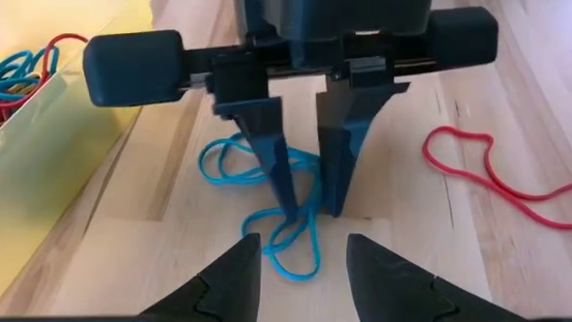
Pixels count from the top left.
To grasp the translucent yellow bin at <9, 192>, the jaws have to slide left.
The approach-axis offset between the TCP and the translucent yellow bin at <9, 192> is 0.055m.
